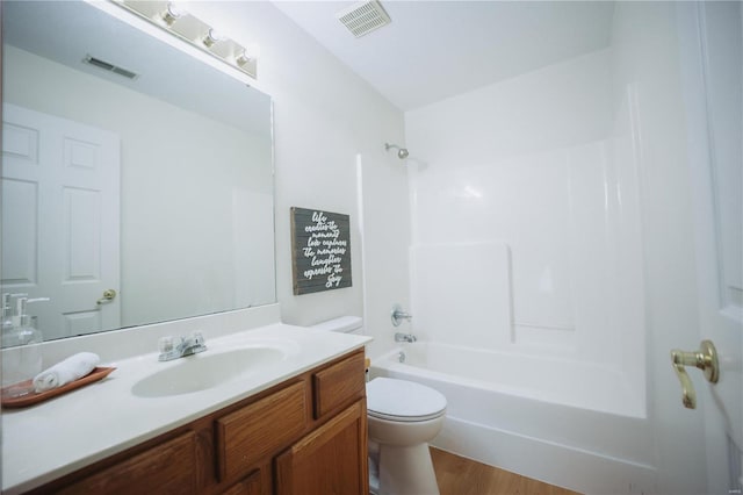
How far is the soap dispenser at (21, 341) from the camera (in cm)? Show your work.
Endpoints: (20, 295), (12, 385)
Actual span ≈ 22.5 cm
Span in pixels = √((20 − 12)² + (385 − 295)²) = 90 px
Focal length ≈ 280 px
Distance = focal length × actual span ÷ span in pixels = 280 × 22.5 ÷ 90 = 70.0 cm
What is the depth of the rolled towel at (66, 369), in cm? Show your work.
Endpoints: (34, 388), (99, 356)
Actual span ≈ 17.5 cm
Span in pixels = √((99 − 34)² + (388 − 356)²) = 72 px
Distance = focal length × actual span ÷ span in pixels = 280 × 17.5 ÷ 72 = 68.1 cm
